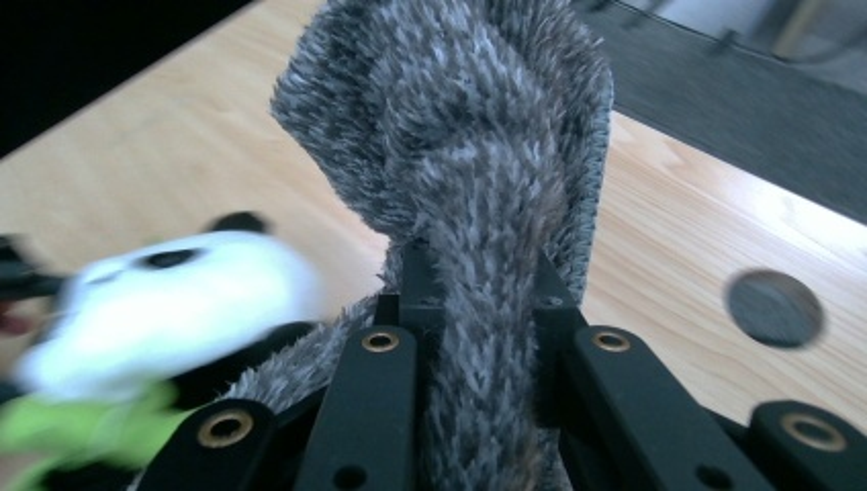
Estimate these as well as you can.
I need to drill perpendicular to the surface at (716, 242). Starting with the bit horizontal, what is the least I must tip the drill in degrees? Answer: about 90°
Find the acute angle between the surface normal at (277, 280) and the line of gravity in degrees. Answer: about 51°
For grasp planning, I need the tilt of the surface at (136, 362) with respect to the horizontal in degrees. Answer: about 28°
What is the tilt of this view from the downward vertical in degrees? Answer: about 32°
